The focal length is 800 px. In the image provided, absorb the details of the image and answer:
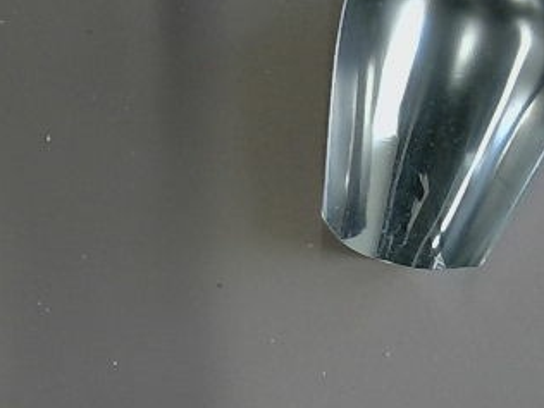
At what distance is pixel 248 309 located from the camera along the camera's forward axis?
0.350m

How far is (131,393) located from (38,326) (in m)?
0.050

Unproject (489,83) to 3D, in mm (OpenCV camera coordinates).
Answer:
(87, -48, 314)

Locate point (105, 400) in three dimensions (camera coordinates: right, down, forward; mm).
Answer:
(-73, 87, 355)

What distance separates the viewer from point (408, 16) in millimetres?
314

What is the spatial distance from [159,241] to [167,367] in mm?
56

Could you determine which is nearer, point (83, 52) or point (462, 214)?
point (462, 214)

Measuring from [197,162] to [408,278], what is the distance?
0.105m

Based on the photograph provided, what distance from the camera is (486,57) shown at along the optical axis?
314mm

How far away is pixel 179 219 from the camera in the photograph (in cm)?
34.9

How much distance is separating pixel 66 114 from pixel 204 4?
7.6 centimetres

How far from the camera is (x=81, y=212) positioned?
1.152 feet

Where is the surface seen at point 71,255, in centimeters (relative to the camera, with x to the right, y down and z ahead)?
(-8.8, 2.3, 35.2)

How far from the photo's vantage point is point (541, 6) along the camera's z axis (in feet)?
0.999

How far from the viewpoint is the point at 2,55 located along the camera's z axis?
13.74 inches

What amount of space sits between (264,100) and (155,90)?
0.155 ft

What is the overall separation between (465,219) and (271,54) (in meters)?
0.109

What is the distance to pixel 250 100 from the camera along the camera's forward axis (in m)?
0.345

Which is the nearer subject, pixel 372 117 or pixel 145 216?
pixel 372 117

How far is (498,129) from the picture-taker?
0.316 metres
